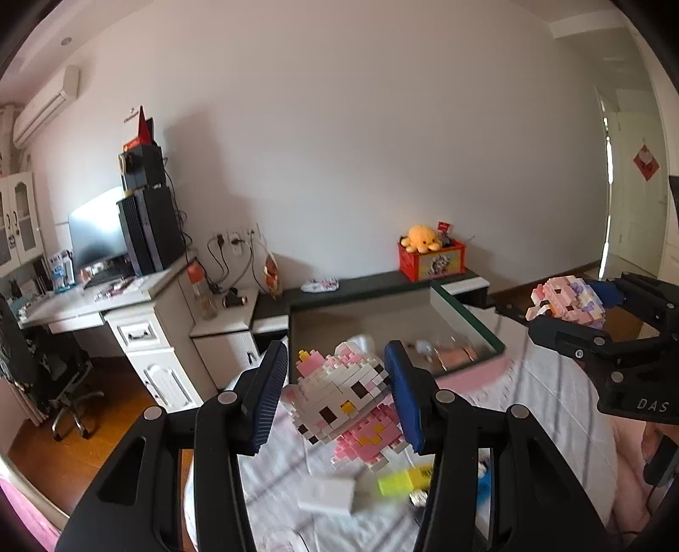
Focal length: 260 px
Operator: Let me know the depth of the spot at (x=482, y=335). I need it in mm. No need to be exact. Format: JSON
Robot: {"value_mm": 329}
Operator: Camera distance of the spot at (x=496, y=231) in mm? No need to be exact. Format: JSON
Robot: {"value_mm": 1501}
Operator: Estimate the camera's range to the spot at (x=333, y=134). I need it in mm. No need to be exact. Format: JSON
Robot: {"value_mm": 1181}
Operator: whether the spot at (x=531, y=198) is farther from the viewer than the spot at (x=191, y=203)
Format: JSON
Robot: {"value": true}
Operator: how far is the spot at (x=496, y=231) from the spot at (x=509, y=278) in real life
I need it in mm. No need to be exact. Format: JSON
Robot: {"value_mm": 429}
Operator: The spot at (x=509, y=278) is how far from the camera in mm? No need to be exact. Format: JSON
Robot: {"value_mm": 1662}
